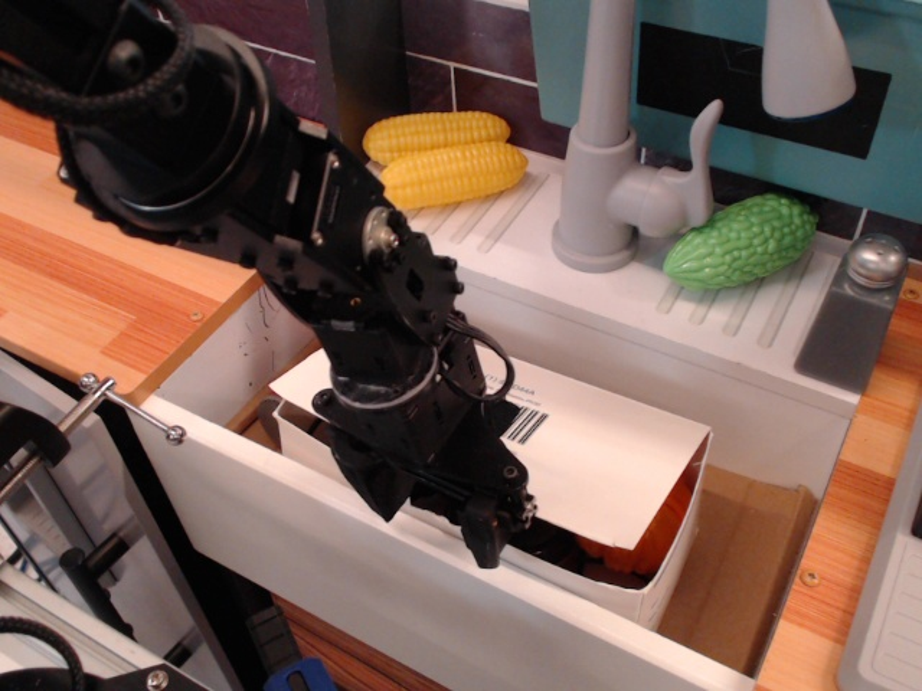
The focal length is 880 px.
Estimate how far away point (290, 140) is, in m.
0.228
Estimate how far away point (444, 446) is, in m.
0.343
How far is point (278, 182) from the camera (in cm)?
22.5
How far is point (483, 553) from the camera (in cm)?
36.1
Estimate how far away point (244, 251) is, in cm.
23.8
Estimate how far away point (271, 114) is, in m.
0.196
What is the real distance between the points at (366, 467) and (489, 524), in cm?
6.4
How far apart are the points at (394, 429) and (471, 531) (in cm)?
5.7
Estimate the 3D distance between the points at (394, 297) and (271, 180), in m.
0.060
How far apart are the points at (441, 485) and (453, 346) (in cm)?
6.5
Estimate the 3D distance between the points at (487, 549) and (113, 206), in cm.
21.0
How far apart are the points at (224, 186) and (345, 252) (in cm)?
5.5
